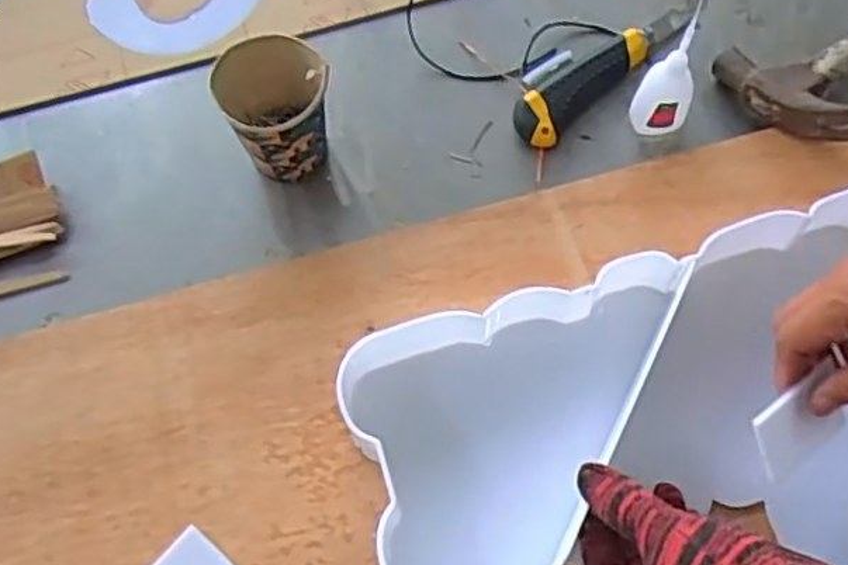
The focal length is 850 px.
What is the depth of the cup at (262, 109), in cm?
60.6
